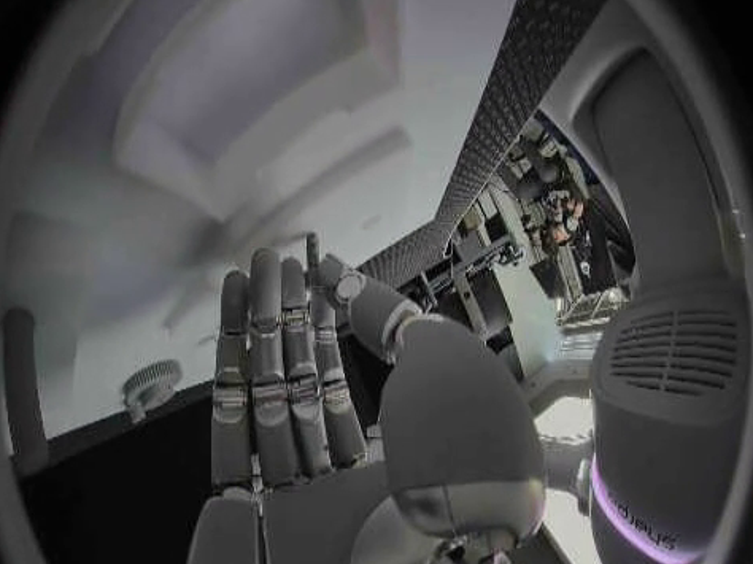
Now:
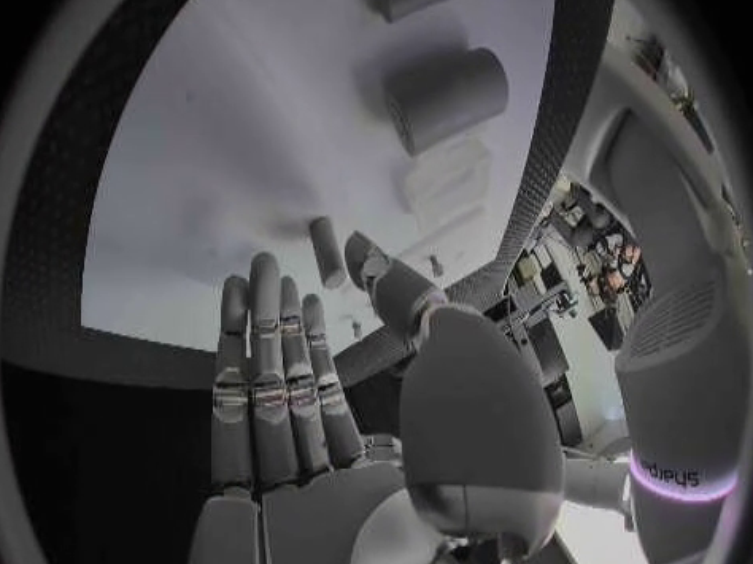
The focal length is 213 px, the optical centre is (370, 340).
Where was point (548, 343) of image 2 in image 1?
[492, 296]
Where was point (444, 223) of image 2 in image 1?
[314, 172]
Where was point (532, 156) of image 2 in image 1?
[513, 46]
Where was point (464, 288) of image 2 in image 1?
[391, 256]
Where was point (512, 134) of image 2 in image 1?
out of view
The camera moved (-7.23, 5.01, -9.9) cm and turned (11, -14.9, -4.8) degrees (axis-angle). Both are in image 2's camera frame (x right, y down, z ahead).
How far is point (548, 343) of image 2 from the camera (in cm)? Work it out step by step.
In image 1: (492, 296)
Lens distortion: too large to triangulate
Depth ~ 107.6 cm
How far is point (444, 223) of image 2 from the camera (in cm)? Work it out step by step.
In image 1: (314, 172)
Lens distortion: too large to triangulate
Depth ~ 19.9 cm
